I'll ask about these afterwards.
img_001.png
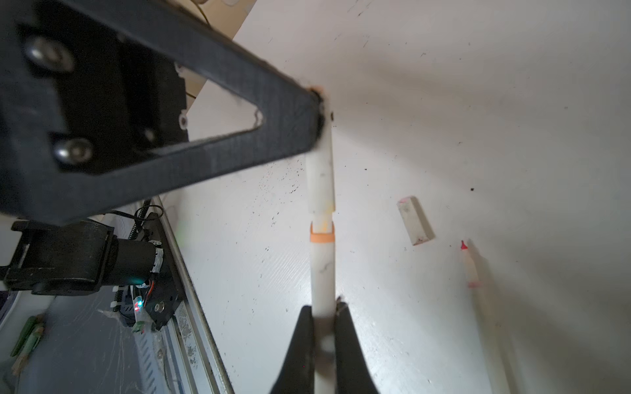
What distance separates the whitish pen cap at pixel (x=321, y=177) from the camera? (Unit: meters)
approx. 0.076 m
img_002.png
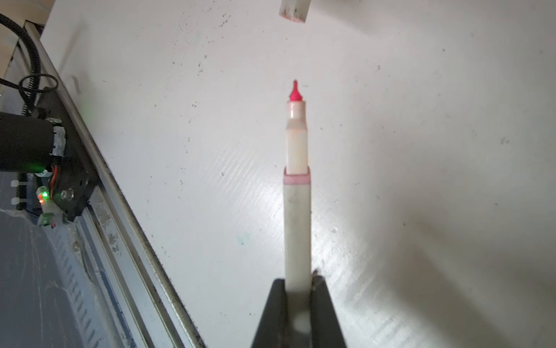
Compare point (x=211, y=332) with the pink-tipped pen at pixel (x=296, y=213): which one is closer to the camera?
the pink-tipped pen at pixel (x=296, y=213)
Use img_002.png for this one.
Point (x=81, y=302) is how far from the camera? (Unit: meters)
approx. 0.289 m
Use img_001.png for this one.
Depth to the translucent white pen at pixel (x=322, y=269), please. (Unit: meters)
approx. 0.081 m
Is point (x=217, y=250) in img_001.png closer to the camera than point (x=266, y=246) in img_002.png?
no
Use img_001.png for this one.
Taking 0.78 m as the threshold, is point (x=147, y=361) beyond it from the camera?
no
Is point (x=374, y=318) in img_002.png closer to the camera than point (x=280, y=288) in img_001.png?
yes
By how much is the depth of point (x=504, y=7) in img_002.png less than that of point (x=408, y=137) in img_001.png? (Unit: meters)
0.111 m
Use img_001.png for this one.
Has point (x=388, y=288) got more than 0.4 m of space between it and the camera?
no
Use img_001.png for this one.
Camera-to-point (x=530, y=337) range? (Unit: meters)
approx. 0.138 m
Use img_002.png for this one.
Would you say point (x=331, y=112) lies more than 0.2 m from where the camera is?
no
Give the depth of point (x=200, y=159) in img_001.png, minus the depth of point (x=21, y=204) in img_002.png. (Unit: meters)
-0.299 m
